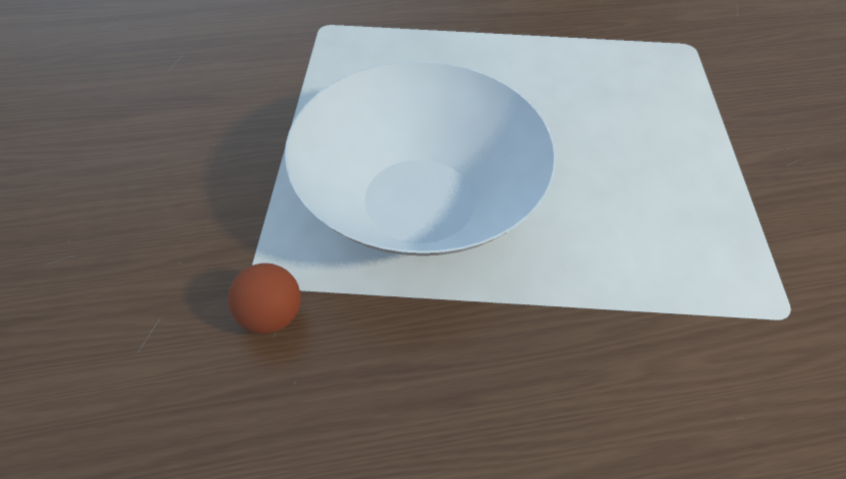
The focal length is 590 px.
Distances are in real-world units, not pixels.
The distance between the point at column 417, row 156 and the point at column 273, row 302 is 15.8 centimetres.
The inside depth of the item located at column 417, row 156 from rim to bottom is 5.1 centimetres.
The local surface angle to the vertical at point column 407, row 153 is 47°.
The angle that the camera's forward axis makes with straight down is 37°.
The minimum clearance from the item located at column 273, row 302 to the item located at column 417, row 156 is 3.5 centimetres.
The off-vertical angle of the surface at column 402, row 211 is 90°.
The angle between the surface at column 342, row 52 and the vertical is 90°.
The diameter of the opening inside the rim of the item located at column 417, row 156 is 16.0 centimetres.
